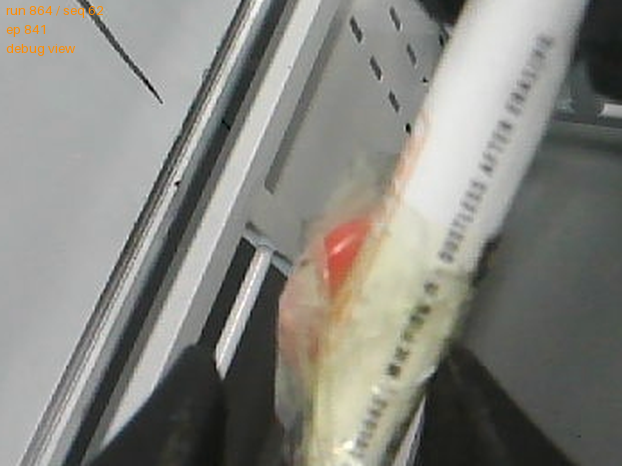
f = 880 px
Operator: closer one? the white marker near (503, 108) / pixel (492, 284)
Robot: the white marker near (503, 108)
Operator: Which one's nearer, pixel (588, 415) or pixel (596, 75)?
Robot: pixel (596, 75)
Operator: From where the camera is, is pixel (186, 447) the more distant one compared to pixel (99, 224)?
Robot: no
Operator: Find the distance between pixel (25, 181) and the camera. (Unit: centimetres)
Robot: 31.2 centimeters
